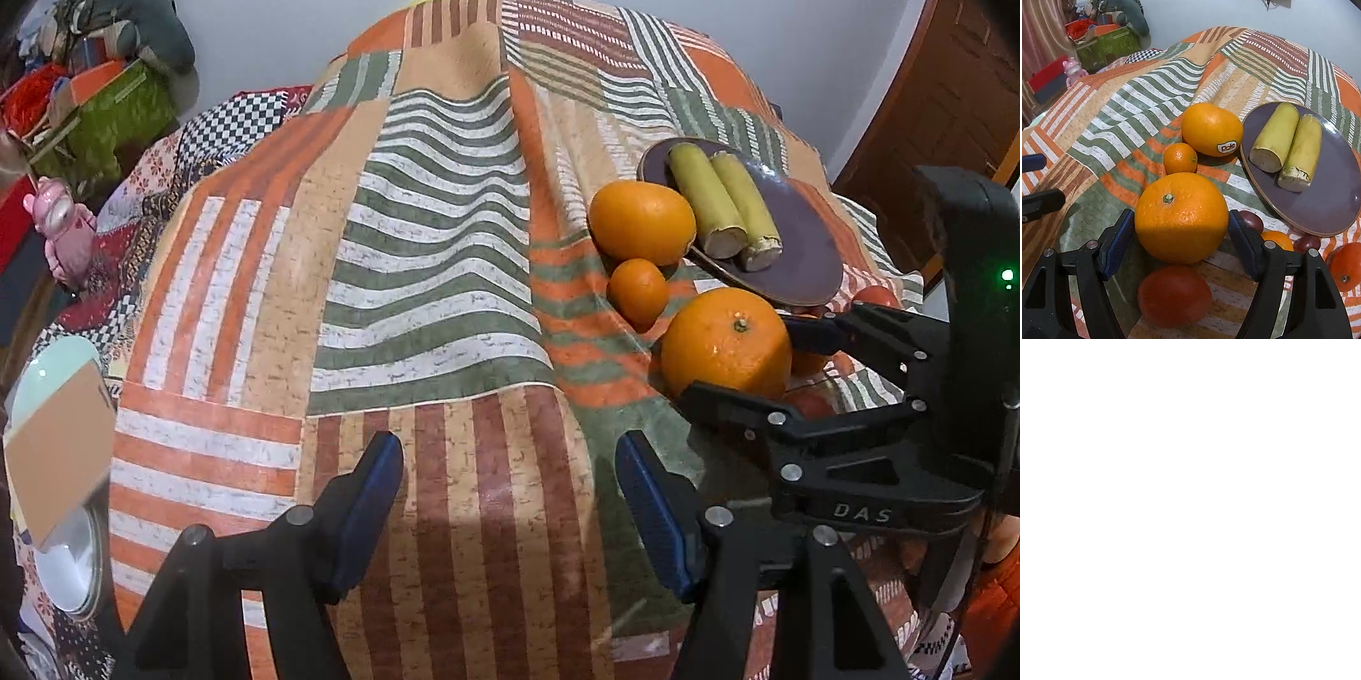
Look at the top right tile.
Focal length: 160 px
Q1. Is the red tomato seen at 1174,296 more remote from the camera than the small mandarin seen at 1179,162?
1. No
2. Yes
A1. 1

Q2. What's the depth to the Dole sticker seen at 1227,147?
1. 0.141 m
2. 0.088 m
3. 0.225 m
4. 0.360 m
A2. 1

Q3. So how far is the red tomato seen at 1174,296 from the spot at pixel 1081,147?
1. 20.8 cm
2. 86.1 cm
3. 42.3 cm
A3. 1

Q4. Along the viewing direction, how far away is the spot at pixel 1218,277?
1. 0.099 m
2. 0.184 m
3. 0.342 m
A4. 1

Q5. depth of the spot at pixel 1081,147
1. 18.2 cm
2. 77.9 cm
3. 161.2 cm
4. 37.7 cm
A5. 1

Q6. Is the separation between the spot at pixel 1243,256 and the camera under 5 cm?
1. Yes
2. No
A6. 2

